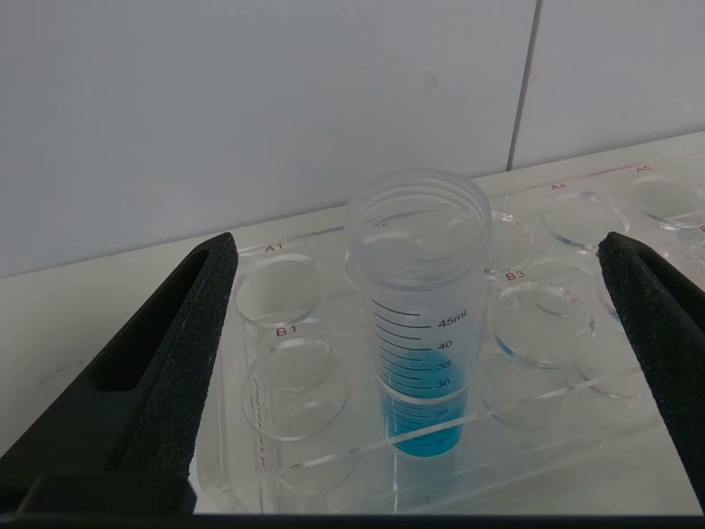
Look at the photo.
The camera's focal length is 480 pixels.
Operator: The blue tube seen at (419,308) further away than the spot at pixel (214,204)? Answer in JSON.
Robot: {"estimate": false}
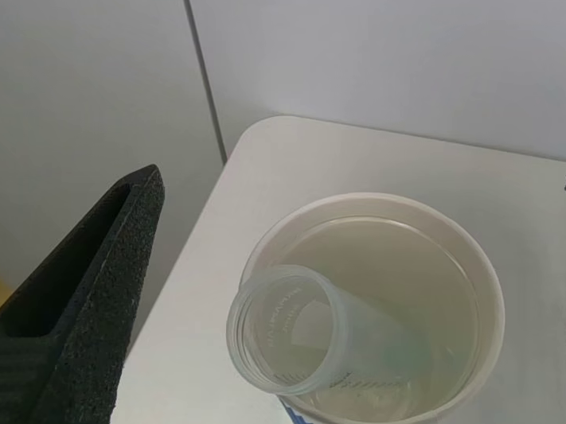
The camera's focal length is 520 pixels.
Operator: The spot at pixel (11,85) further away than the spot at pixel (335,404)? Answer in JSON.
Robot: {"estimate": true}
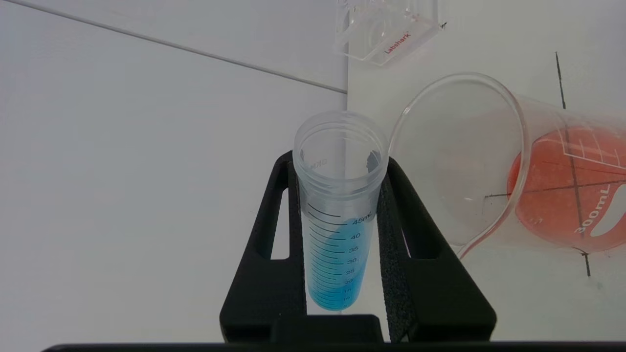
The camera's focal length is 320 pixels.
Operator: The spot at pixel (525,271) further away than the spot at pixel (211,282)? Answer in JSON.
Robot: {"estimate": false}
